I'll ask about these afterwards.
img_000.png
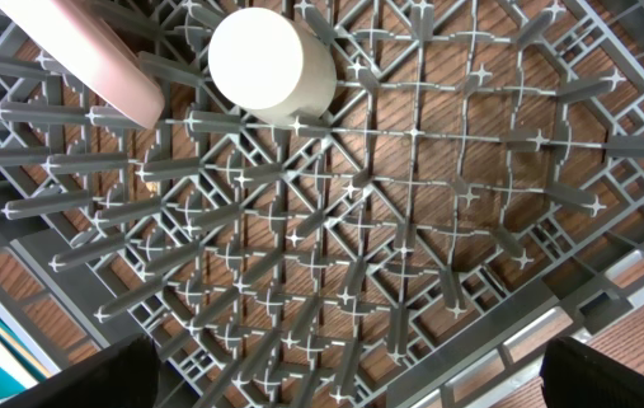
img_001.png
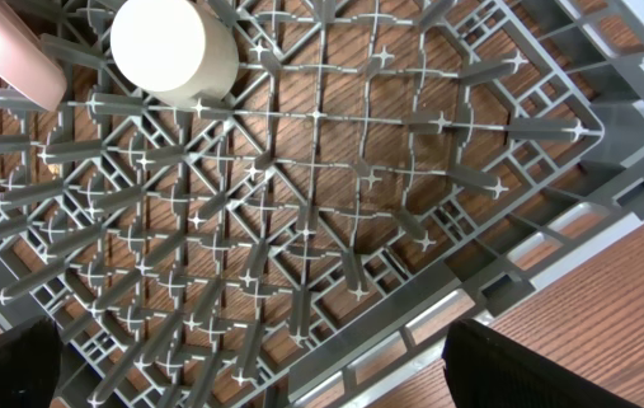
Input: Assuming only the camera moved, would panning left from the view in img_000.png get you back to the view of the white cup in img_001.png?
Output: no
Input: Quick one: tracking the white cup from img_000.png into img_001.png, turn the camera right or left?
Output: left
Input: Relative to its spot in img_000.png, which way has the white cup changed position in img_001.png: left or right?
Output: left
